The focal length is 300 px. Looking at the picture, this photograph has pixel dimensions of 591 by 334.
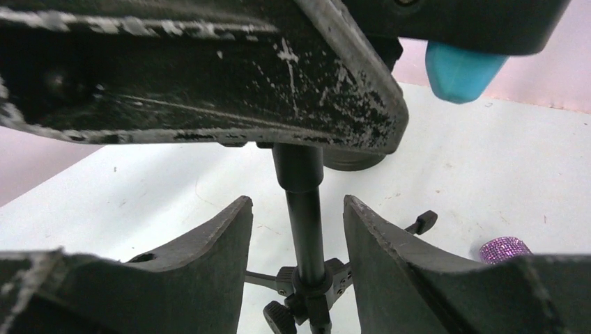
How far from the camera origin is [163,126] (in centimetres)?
6.4

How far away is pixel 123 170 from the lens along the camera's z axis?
0.468 metres

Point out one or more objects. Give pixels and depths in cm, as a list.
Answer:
- black tripod stand [306,223]: 12.8 cm

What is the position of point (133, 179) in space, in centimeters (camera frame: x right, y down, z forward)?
(-24.6, 1.6, 44.7)

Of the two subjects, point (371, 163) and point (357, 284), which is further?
point (371, 163)

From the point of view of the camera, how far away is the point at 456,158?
1.288ft

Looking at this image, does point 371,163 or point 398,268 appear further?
point 371,163

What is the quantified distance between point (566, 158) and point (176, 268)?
1.557ft

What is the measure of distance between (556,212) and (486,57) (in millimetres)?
341

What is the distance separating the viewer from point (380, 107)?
6.4 centimetres

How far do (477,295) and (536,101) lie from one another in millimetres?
581

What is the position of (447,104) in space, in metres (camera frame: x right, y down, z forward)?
(0.247, -0.105, 0.491)

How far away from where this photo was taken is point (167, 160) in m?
0.472

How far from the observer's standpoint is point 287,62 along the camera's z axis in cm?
6.0

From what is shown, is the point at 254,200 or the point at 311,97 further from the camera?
the point at 254,200

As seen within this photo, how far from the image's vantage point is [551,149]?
38.5cm

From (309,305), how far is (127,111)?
0.433 feet

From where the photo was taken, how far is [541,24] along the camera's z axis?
6.3 cm
